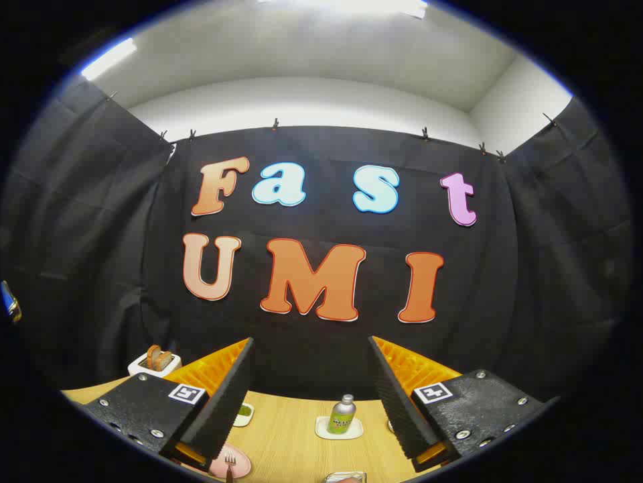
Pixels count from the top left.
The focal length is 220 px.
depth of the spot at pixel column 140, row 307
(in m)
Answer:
Close to 0.724 meters.
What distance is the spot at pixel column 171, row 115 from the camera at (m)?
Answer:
1.105 meters.
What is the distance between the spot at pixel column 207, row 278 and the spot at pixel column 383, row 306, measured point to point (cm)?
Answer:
Around 69.0 centimeters, point to point.
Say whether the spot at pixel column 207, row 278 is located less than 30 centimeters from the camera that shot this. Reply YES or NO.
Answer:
NO.
